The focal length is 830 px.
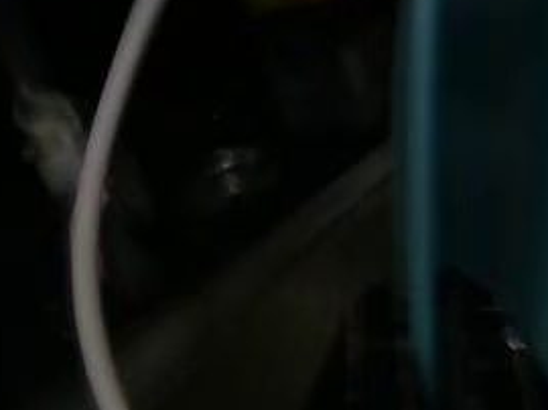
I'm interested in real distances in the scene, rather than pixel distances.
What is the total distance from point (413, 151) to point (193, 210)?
0.445 metres

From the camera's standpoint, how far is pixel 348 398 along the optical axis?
8.0cm

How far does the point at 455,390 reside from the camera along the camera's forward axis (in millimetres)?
81

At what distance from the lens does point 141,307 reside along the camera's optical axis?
48.3 centimetres

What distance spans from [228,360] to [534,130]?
0.329 meters

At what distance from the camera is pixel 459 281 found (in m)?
0.094

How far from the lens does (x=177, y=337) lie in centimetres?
47.4

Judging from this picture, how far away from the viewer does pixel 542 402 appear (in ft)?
0.257

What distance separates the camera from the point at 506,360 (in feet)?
0.272

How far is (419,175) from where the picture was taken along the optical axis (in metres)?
0.096

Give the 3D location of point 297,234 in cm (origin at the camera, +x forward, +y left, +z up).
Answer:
(52.7, -1.6, -1.8)

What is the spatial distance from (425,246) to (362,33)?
0.517 m

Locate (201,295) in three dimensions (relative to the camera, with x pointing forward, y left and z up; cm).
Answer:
(49.1, 4.1, -5.2)

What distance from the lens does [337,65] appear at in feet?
1.927

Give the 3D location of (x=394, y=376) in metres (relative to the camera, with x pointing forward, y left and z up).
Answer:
(0.082, -0.012, -0.017)
